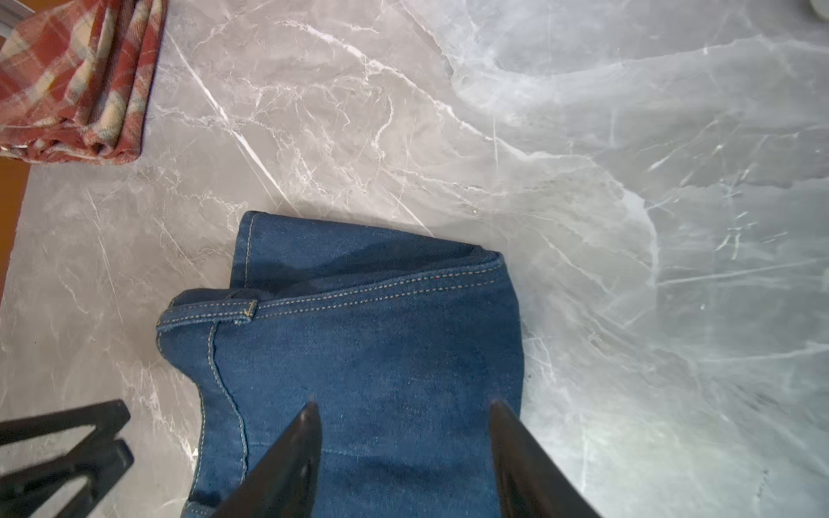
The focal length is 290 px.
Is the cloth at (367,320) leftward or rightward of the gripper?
left
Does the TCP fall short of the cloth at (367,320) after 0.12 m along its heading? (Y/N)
N
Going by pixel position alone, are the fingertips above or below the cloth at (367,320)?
below
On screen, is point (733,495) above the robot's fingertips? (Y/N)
N
